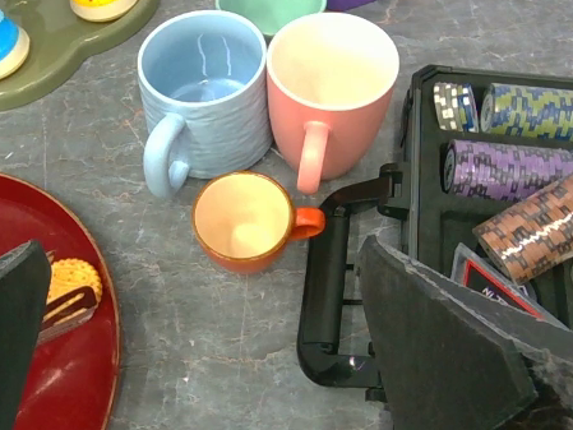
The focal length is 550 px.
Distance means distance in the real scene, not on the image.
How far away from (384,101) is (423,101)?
0.212ft

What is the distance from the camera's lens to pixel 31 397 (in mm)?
341

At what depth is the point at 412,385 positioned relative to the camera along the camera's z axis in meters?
0.117

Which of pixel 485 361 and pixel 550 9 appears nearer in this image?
pixel 485 361

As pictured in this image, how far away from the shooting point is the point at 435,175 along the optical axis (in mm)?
371

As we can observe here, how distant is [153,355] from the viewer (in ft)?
1.182

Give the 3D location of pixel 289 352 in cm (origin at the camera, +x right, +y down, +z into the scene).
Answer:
(0.0, 8.9, 36.5)

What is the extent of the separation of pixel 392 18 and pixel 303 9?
0.094 metres

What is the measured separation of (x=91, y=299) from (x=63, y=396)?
6.3cm

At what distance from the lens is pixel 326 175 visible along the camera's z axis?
0.397 m

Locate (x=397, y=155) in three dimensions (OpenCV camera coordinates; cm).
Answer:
(8.2, -4.6, 43.4)

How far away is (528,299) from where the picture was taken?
334 millimetres

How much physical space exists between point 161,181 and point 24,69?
0.209 metres

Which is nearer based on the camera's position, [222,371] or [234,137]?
[222,371]

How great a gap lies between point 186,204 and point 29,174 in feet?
0.444

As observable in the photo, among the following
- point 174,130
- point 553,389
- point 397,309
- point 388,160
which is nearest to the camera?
point 553,389

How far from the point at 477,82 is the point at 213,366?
0.269 metres

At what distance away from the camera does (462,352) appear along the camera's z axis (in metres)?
0.095

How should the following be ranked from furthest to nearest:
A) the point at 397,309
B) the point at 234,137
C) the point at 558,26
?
the point at 558,26 → the point at 234,137 → the point at 397,309

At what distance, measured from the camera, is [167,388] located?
35.1 centimetres

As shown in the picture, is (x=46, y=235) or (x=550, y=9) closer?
(x=46, y=235)

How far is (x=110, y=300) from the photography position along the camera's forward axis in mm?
351

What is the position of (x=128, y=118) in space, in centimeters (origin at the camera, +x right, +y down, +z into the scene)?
(-13.5, -8.2, 45.2)
